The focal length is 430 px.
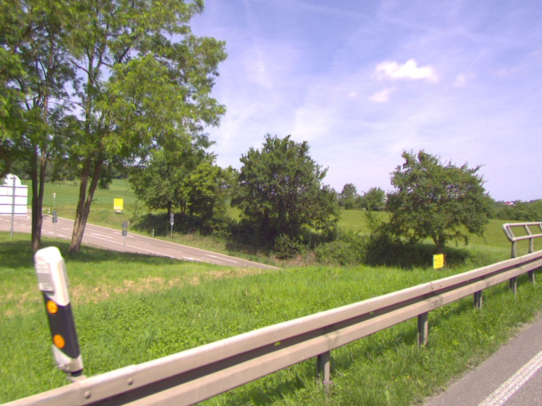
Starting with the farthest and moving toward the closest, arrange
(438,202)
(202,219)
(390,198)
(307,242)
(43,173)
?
(202,219) → (307,242) → (390,198) → (438,202) → (43,173)

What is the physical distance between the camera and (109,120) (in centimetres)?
1590

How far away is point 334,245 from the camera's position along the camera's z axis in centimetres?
4129

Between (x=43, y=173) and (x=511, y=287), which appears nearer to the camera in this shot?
(x=511, y=287)

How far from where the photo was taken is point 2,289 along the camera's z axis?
9.41 m

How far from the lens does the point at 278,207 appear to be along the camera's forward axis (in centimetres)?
4297

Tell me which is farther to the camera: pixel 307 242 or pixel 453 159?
pixel 307 242

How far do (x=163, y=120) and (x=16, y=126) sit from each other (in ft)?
16.8

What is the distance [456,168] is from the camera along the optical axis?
109 feet

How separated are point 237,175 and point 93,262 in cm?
2970

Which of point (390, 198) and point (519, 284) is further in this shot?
point (390, 198)

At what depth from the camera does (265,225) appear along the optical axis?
45149 mm

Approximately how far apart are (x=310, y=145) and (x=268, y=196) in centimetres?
662

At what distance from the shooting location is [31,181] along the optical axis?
22.1 m

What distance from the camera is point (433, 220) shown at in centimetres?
3157

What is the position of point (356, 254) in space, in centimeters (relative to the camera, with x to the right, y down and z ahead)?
(763, 448, 3936)

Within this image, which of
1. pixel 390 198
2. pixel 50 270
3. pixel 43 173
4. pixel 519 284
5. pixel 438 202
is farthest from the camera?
pixel 390 198

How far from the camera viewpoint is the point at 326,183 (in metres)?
43.7

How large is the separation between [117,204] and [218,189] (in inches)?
991

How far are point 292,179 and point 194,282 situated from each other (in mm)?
29406

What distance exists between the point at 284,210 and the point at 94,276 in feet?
102

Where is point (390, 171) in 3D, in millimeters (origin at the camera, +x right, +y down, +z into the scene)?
(9344, -2381, 35126)

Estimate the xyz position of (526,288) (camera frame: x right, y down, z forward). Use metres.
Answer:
(4.61, 1.51, 8.31)
